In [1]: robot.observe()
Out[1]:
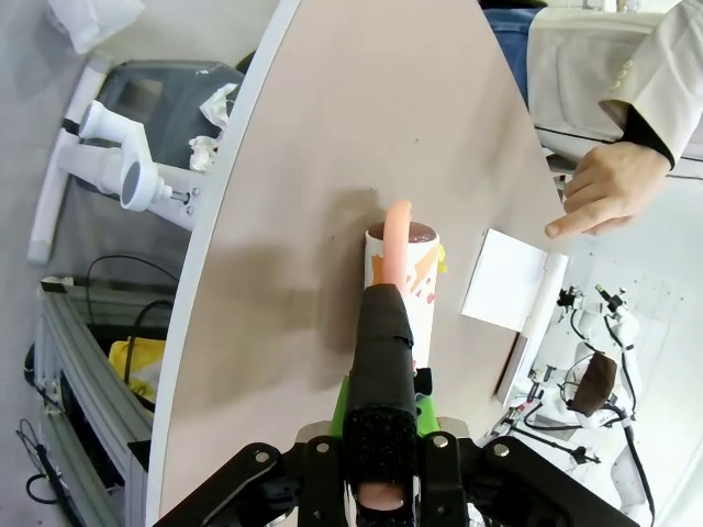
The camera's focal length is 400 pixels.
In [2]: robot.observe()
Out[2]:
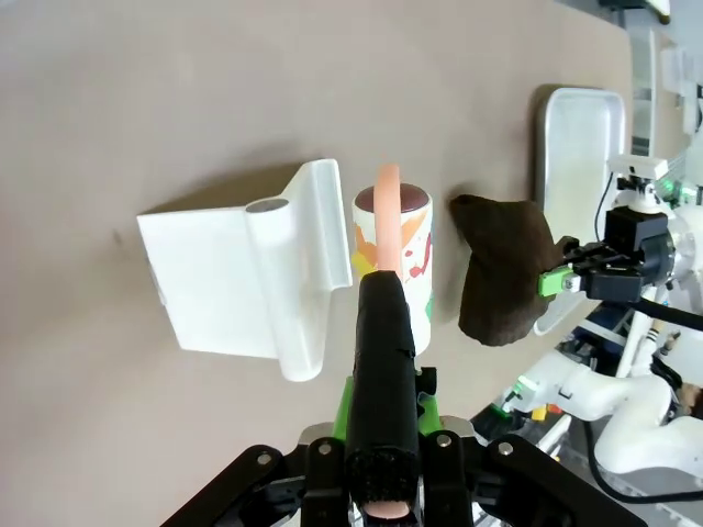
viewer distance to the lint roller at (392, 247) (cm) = 17
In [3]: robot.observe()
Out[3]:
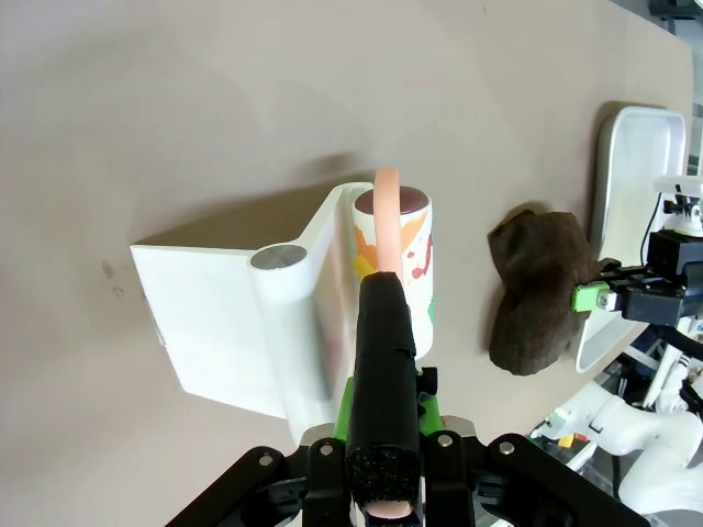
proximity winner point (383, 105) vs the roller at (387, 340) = roller at (387, 340)
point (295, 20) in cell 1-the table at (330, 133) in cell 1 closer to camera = point (295, 20) in cell 1
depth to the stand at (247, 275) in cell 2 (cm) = 22
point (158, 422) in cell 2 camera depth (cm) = 28
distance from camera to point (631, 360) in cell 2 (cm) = 198
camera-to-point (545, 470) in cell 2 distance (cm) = 8
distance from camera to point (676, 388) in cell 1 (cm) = 274
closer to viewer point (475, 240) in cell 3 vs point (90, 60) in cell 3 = point (90, 60) in cell 3
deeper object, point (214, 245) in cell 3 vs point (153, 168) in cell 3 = point (214, 245) in cell 3
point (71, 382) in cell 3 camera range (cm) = 20
